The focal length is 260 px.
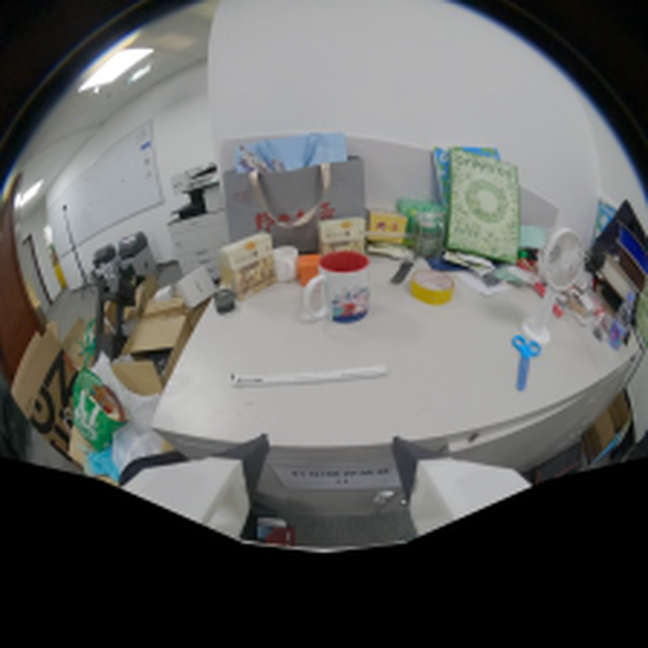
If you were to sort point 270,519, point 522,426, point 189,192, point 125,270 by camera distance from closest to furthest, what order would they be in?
point 522,426 → point 270,519 → point 189,192 → point 125,270

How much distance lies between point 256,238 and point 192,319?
1222 mm

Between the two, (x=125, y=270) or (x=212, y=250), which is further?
(x=125, y=270)

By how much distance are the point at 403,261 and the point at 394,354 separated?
298 millimetres

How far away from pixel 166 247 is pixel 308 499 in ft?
10.618

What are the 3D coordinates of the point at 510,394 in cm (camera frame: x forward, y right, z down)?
(26.8, 25.7, 9.5)

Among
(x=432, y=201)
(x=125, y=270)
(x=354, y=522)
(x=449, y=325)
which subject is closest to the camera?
(x=449, y=325)

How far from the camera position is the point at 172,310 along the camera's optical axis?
4.699 ft

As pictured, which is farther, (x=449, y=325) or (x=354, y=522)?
(x=354, y=522)

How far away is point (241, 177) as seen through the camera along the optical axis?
0.471m

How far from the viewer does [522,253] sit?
0.512 meters

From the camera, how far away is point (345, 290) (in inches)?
14.69

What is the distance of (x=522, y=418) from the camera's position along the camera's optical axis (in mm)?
244

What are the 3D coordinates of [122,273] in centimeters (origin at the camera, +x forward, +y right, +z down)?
(210.7, -225.5, -58.9)

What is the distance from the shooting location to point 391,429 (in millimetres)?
262

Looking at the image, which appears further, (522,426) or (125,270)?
(125,270)

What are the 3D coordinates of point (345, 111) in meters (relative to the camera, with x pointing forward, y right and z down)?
(0.471, 0.056, -0.557)

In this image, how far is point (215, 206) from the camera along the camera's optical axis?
169.1cm

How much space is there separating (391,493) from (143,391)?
3.198 feet

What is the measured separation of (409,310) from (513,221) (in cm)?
41.6

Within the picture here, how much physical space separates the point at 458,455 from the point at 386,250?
48.3 centimetres

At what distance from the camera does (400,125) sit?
0.486 metres

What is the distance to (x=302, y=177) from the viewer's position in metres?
0.453
